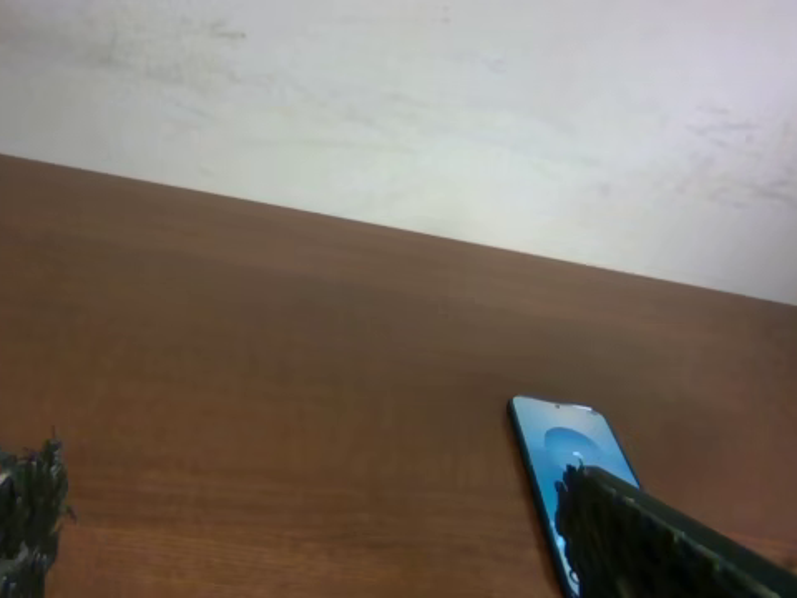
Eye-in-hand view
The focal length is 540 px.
How far does the arm still need to advance before the fingertips are even with the phone at pixel (565, 434)? Answer in millimetres.

230 mm

what sideways move puts the gripper in line with the phone at pixel (565, 434)? Answer in millimetres.

173 mm to the right

